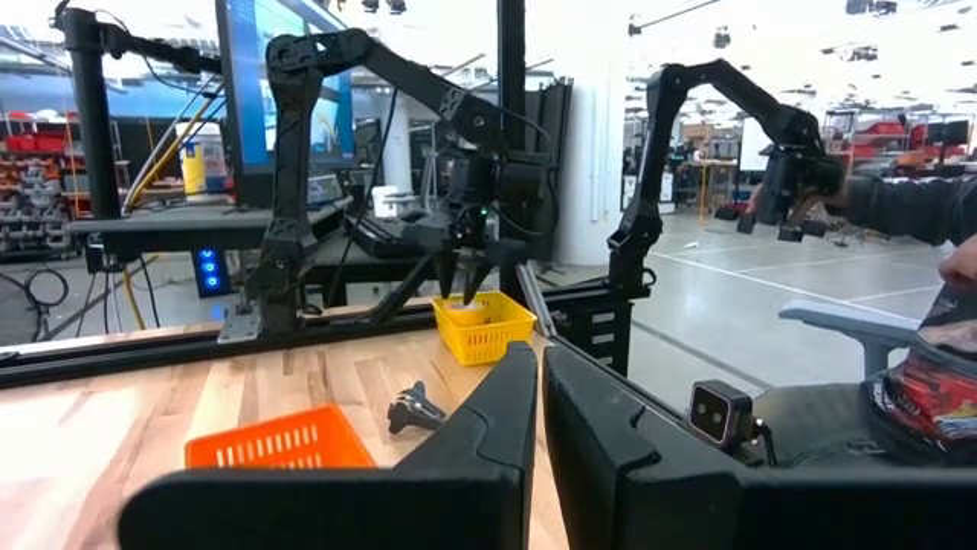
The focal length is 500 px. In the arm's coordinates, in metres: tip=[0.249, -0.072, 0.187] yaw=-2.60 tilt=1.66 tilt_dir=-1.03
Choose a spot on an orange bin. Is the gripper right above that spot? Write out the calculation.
Orange bin: at (235, 451)
Where the gripper would land: below the picture
Offset right in the picture ≈ -0.211 m
Offset up in the picture ≈ 0.232 m
Picture right, in the arm's axes = (cos(yaw), sin(yaw)) = (cos(-2.60), sin(-2.60)) = (-0.857, -0.516)
Picture up, in the arm's axes = (-sin(yaw), cos(yaw)) = (0.516, -0.857)
Move = offset right × picture right + offset up × picture up = -0.211 × (-0.857, -0.516) + 0.232 × (0.516, -0.857) = (0.301, -0.090) m
Goal = tip + move = (0.249, -0.072) + (0.301, -0.090) = (0.550, -0.162) m
Distance to move = √(0.301² + (-0.090)²) = 0.314 m
Lined up (within 0.02 m)? 0.314 ≥ 0.02, so no
